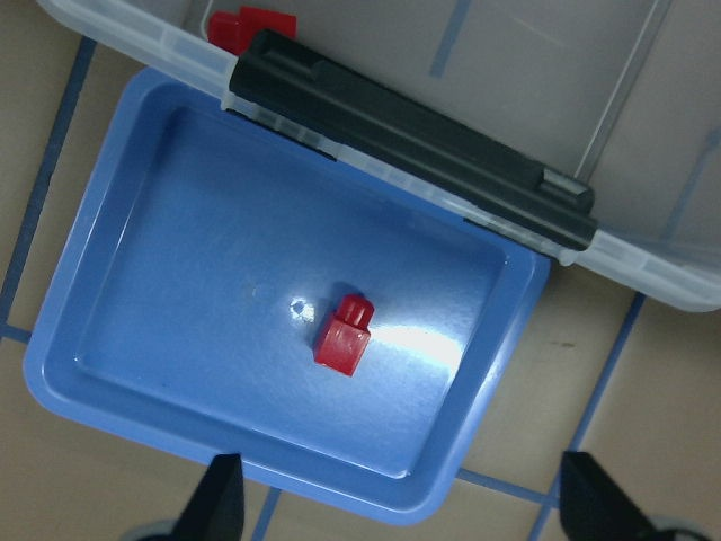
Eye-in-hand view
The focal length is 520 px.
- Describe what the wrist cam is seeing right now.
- A shallow blue tray sits on a tan surface marked with dark blue lines, and a small red block lies inside it. A clear plastic bin with a black latch or handle overlaps the top of the view, with another red piece at the upper left. Dark gripper fingers poke in at the bottom edge.
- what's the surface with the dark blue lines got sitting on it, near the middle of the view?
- A blue tray
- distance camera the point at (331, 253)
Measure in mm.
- Approximately 410 millimetres.
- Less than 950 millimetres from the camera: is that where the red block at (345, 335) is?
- Yes.
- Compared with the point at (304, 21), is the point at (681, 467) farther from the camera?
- Yes.
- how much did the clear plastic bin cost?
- Can't tell the price from a photo.
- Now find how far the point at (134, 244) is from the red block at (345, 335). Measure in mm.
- Approximately 172 millimetres.
